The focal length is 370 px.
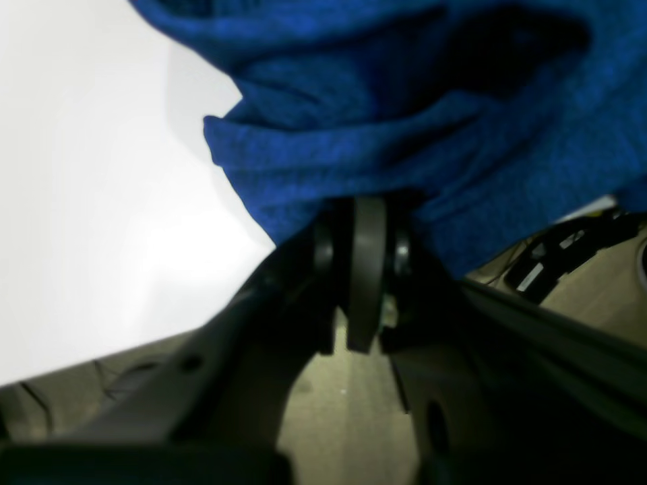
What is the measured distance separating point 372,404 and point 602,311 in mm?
671

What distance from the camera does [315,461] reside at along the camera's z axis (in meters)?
0.924

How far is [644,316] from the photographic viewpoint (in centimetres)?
91.6

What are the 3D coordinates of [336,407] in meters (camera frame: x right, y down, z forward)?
(0.035, 0.415, 0.914)

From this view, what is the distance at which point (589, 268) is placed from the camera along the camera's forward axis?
0.906 meters

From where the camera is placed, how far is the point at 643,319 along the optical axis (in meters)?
0.916

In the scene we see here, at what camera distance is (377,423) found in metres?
0.920

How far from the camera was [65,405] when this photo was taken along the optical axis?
2.968 feet

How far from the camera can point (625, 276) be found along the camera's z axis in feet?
2.976

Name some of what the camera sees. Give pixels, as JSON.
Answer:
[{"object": "T-shirt", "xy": [462, 128]}]

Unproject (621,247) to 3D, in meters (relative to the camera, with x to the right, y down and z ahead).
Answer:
(0.799, 0.013, 0.900)

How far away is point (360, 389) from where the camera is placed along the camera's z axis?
91.3cm

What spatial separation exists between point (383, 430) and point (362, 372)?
16.6 centimetres
